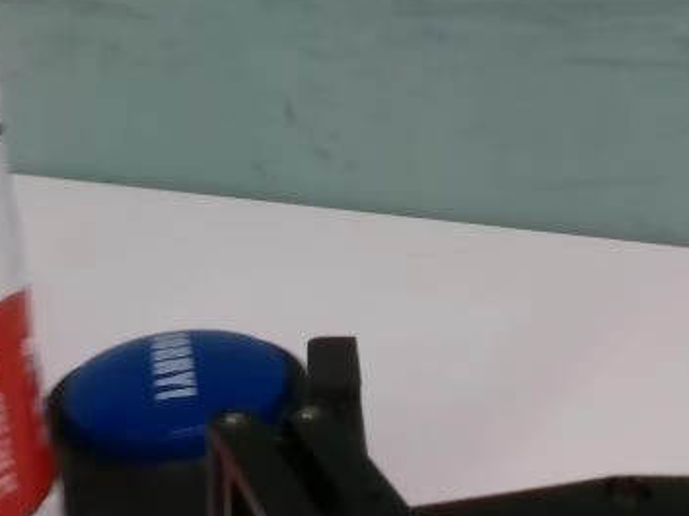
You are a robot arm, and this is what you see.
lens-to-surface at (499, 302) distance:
46 cm
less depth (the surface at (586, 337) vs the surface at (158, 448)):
the surface at (158, 448)
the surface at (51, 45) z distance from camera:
62 cm
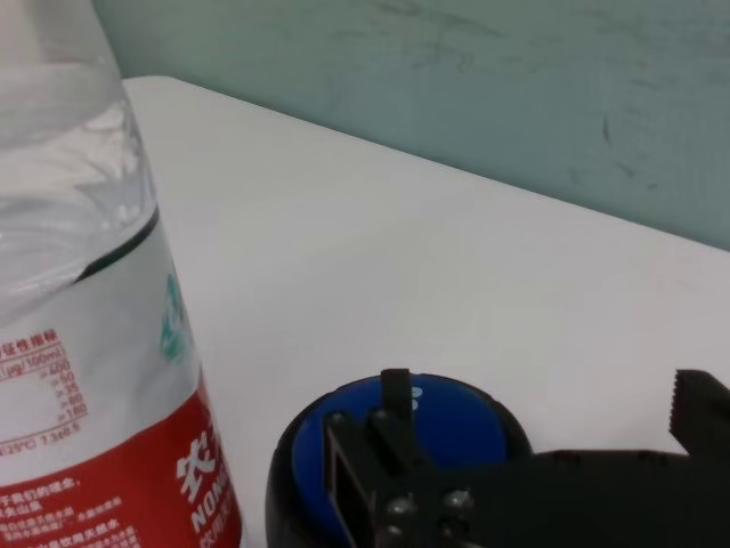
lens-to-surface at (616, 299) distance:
32 cm
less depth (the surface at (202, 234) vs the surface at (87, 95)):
the surface at (87, 95)
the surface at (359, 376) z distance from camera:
29 cm
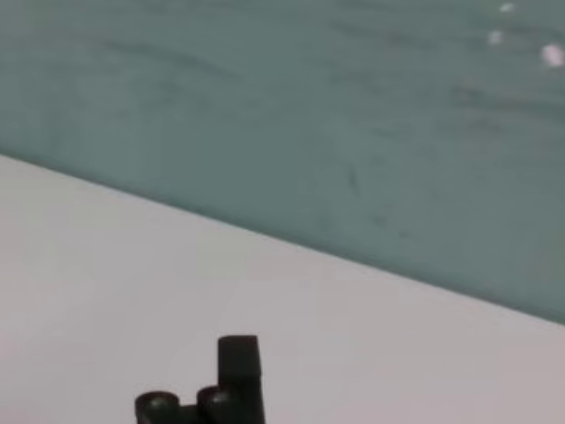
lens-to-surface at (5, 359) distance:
45 cm
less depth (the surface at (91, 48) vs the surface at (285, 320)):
the surface at (285, 320)
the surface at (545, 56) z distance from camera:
41 cm
